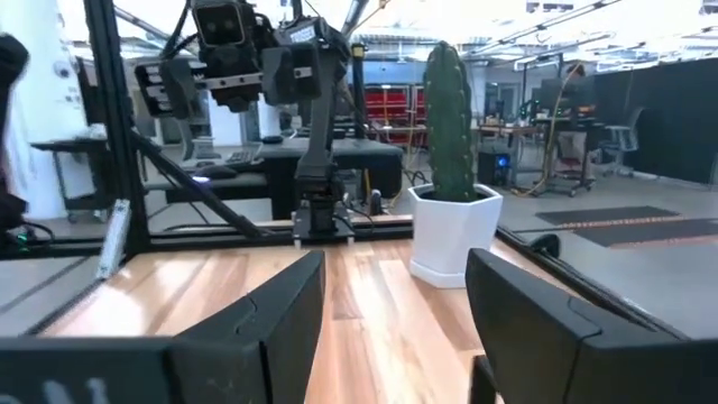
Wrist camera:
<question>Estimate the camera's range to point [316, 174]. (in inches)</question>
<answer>approximately 28.2 inches</answer>
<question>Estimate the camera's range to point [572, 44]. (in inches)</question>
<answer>approximately 181.6 inches</answer>
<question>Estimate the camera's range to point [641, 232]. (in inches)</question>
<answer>approximately 124.4 inches</answer>
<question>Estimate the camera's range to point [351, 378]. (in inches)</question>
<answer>approximately 15.9 inches</answer>
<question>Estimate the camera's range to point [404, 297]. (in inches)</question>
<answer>approximately 22.5 inches</answer>
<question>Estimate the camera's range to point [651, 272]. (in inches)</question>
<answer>approximately 96.1 inches</answer>
